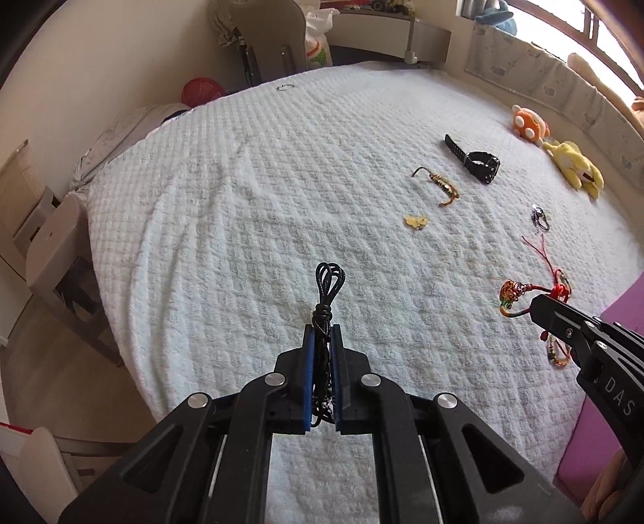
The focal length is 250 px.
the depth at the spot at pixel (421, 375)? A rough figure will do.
0.20m.
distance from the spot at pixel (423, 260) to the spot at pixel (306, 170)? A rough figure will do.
0.21m.
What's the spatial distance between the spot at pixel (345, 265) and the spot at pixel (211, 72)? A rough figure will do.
1.38m.
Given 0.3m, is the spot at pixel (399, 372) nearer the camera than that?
Yes.
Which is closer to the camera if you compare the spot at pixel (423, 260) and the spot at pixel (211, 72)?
The spot at pixel (423, 260).
